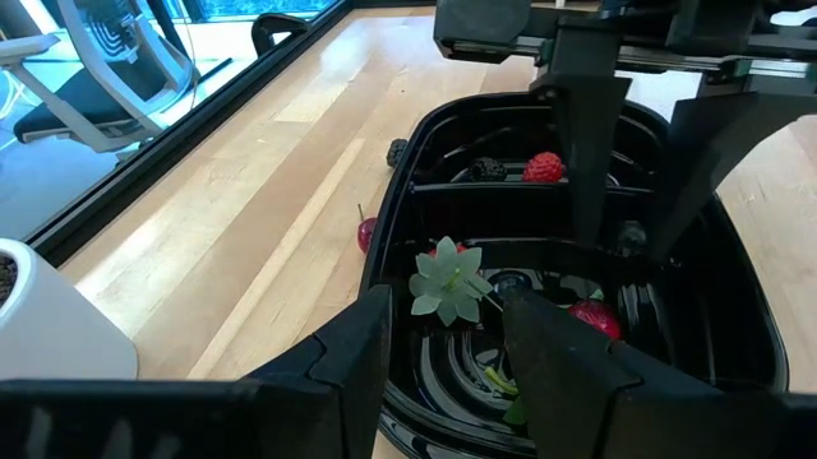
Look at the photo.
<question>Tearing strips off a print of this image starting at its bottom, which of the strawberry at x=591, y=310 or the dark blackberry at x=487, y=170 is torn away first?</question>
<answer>the strawberry</answer>
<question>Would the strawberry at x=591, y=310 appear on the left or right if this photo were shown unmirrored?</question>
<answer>right</answer>
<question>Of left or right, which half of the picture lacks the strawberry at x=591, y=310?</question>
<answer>left</answer>
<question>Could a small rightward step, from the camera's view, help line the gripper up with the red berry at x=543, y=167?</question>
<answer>yes</answer>
